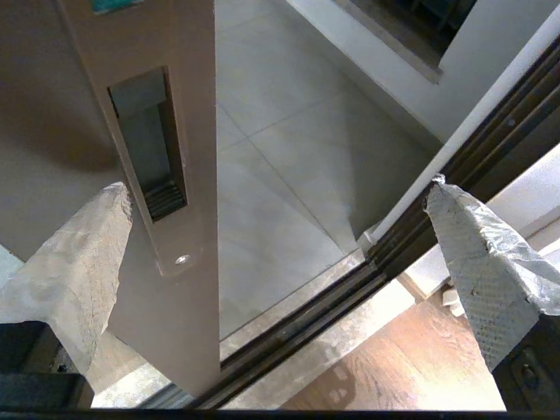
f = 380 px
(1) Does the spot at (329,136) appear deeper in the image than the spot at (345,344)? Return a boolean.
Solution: True
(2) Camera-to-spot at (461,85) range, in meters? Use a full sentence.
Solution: The z-distance from the camera to the spot at (461,85) is 1.33 metres.
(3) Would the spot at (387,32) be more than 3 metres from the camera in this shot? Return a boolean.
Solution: False
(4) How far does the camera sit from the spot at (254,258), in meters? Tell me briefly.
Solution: The camera depth at the spot at (254,258) is 1.21 metres.
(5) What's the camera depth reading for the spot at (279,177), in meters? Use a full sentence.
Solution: Measured from the camera, the spot at (279,177) is 1.37 metres away.
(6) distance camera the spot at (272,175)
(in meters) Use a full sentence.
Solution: The camera sees the spot at (272,175) at a depth of 1.37 metres.
